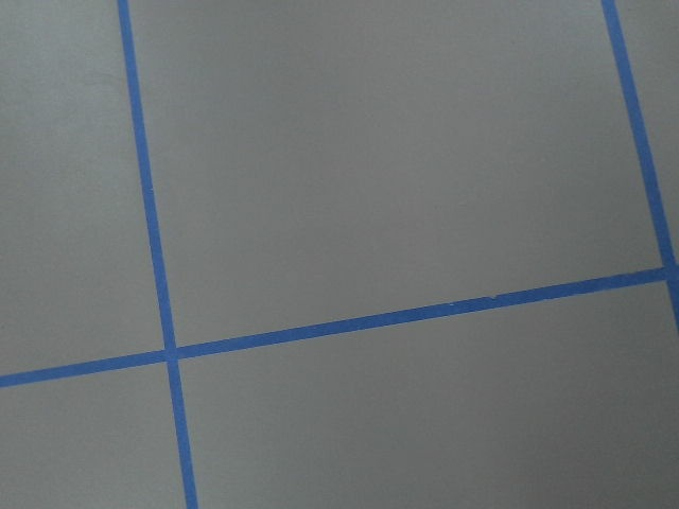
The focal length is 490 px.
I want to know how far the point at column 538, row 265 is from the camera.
384 mm.
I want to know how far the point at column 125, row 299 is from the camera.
422 mm.
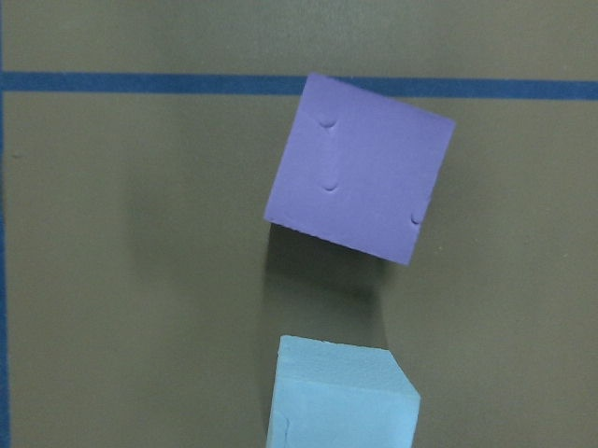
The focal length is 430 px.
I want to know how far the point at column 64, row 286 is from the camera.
230 mm.
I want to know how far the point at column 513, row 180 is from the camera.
230 mm.
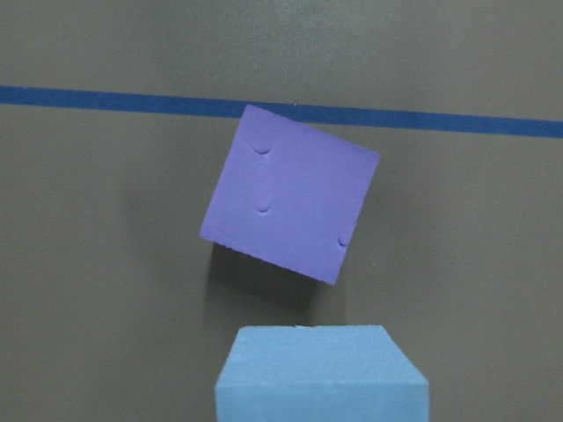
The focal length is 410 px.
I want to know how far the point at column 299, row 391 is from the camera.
105 mm.
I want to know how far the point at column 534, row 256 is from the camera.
237 mm.
